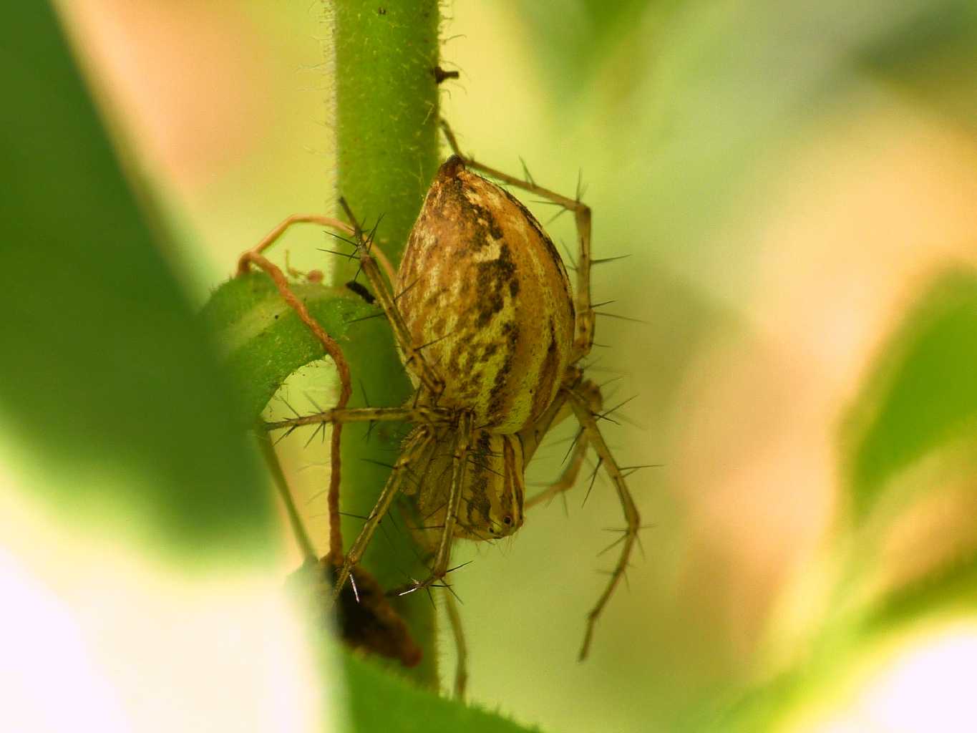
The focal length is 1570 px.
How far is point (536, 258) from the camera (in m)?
0.04
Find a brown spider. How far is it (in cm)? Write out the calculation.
Position in the image: (475, 363)
Endpoints: (444, 125), (459, 673)
Span in the image = √((459 − 444)² + (673 − 125)²) = 548 px
True span ≈ 1.3 cm
Depth = focal length × true span ÷ span in the image = 1570 × 1.3 ÷ 548 = 3.7 cm
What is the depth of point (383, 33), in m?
0.03
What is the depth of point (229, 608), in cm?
2.3
